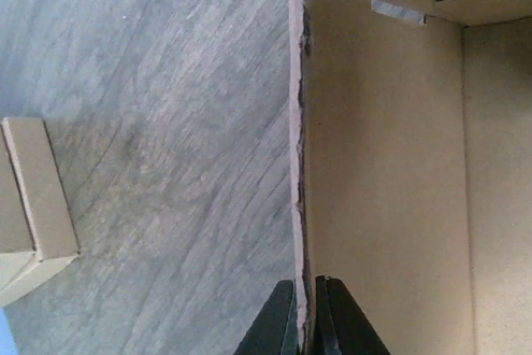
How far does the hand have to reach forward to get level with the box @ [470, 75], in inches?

3

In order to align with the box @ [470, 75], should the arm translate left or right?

right

